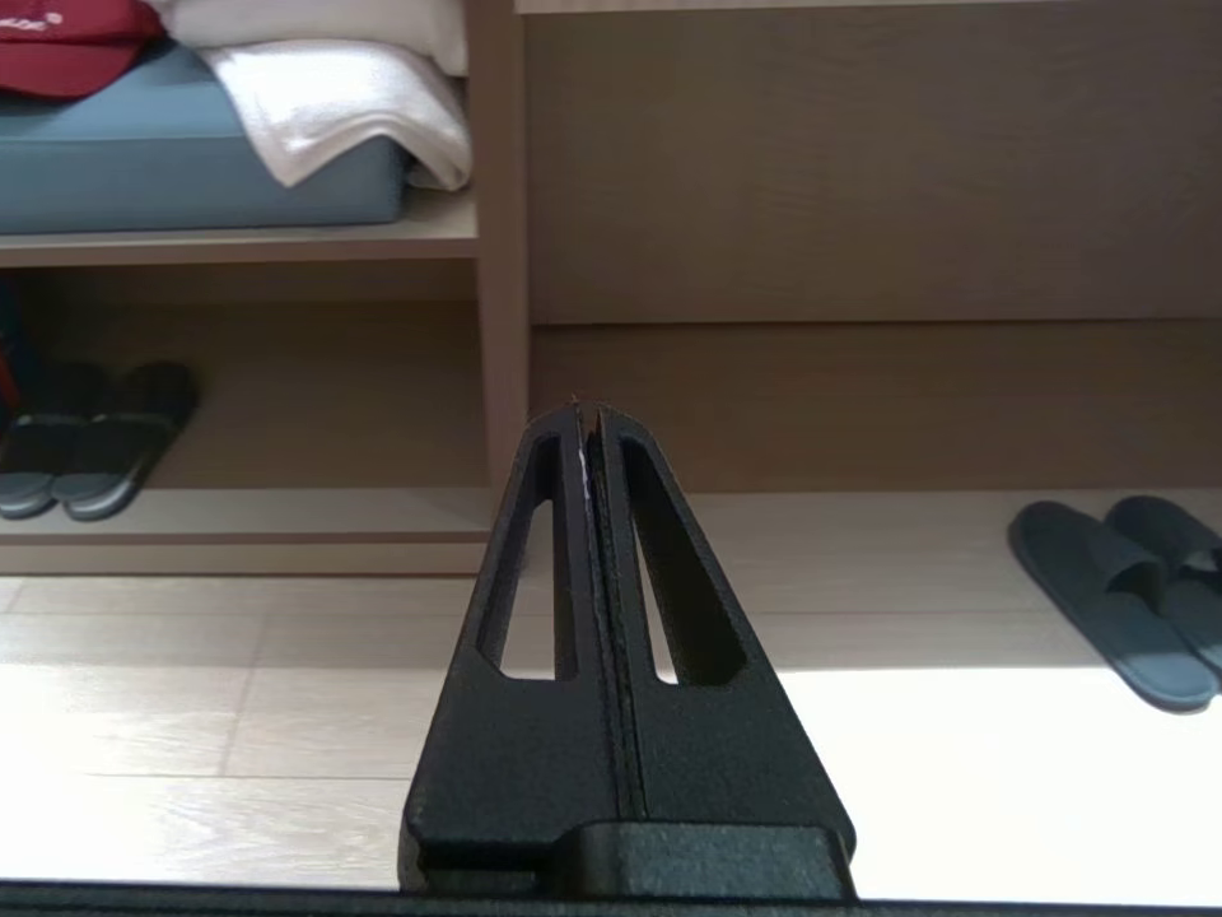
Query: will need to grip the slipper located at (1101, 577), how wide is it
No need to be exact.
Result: 11 cm
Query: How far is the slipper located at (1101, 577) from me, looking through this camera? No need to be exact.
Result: 88 cm
